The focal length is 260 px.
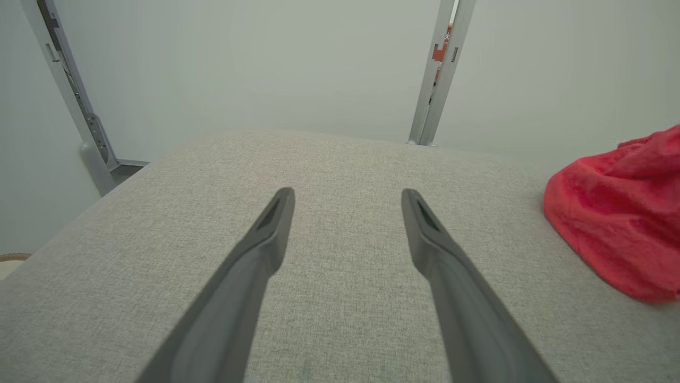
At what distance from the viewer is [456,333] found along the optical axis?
6.0 cm

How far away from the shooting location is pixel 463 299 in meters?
0.062

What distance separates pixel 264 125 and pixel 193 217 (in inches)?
22.05

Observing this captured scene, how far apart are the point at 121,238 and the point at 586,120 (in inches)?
40.61

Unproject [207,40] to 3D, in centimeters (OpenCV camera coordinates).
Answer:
(-34.1, -36.8, 65.7)

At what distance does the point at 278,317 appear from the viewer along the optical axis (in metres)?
0.184

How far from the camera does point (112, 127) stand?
0.795 m

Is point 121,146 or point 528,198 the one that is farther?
point 121,146

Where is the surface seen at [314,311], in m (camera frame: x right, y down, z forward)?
(-0.018, 0.094, 0.188)

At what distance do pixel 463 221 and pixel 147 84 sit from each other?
2.874 feet

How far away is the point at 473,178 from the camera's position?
35.3 cm

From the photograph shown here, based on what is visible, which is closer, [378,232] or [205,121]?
[378,232]

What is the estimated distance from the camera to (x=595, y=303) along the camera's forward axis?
0.204 m

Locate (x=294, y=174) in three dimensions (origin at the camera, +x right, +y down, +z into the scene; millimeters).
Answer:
(-58, -11, 327)

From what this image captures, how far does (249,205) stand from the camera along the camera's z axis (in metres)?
0.276

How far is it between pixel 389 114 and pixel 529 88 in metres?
0.370

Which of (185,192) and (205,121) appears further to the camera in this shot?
(205,121)

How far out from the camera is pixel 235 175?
0.322 meters

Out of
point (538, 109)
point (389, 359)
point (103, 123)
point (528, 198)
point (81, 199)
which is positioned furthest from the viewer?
point (103, 123)

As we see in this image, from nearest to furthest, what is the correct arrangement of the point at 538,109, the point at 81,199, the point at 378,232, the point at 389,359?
1. the point at 389,359
2. the point at 378,232
3. the point at 81,199
4. the point at 538,109

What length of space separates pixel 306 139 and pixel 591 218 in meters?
0.369

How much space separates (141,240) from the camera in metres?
0.233

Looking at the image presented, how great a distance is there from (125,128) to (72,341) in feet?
2.807
